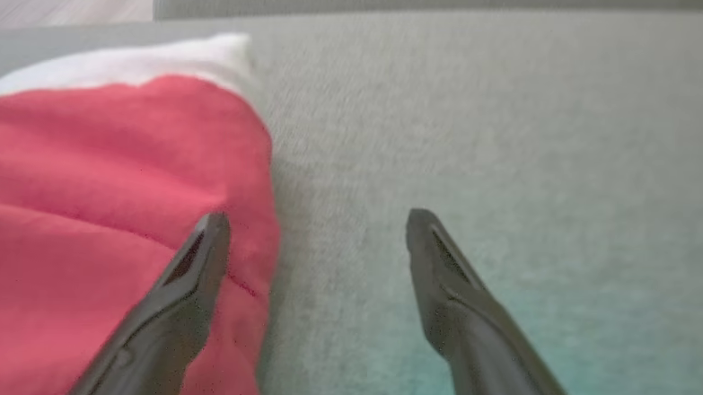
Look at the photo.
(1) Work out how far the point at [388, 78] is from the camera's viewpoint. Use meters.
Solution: 0.20
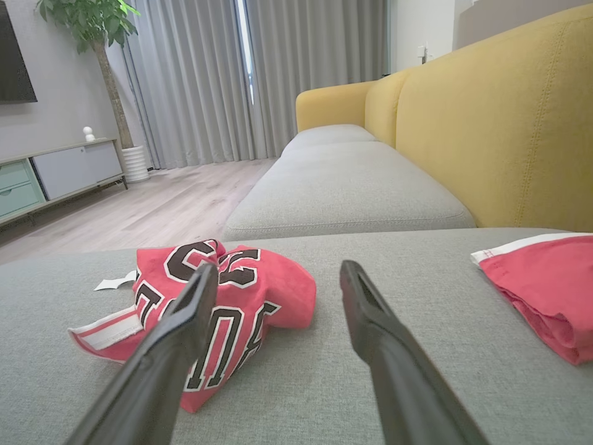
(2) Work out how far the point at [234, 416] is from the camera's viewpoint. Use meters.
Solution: 0.20
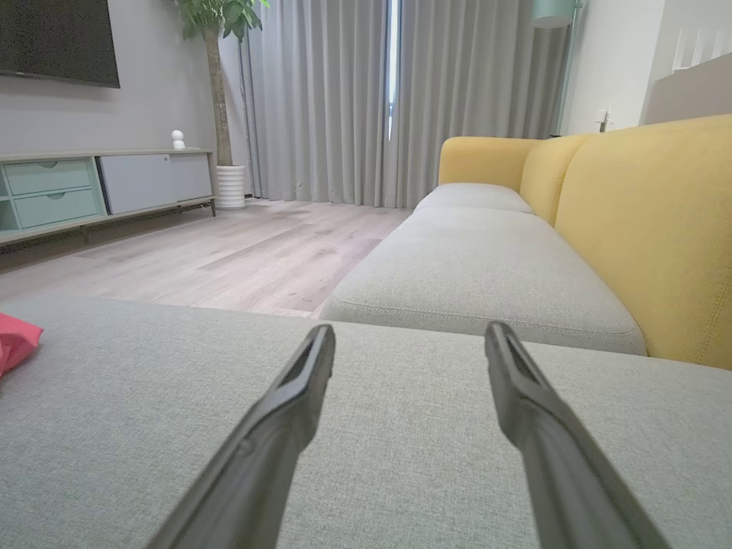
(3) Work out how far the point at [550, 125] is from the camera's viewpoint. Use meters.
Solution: 3.21
